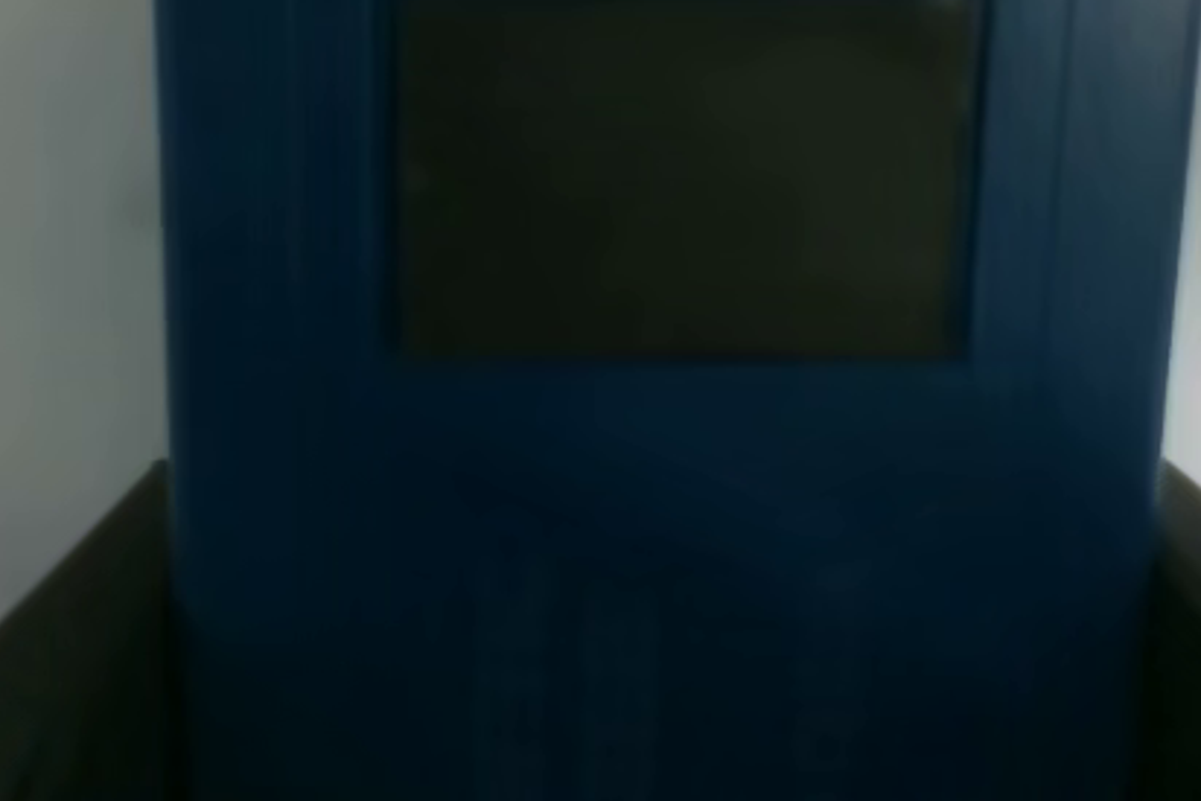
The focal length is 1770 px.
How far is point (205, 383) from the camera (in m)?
0.102
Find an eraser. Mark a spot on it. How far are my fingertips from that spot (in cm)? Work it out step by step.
Where the fingertips would meet: at (637, 624), depth ≈ 12.0 cm
Eraser: at (669, 298), depth ≈ 10.2 cm
Forward = object depth − fingertip depth = 10.2 − 12.0 = -1.8 cm
Right of the fingertips ≈ 0.1 cm
Down from the fingertips ≈ -2.3 cm
Straight-line distance = √(forward² + right² + down²) = √((-1.8)² + 0.1² + (-2.3)²) = 2.9 cm
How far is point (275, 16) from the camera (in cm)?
9.9
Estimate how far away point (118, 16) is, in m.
0.143
